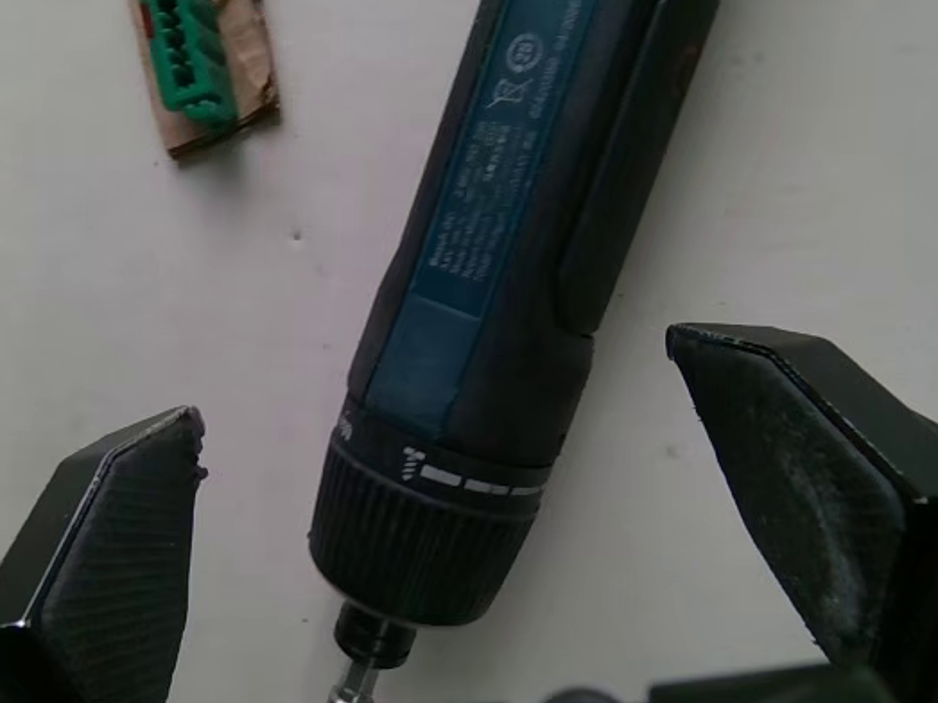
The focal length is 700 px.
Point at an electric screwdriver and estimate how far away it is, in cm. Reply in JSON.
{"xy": [598, 13], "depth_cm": 10.1}
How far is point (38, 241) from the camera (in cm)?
15.0
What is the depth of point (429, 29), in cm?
13.0
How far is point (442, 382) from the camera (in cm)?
11.0
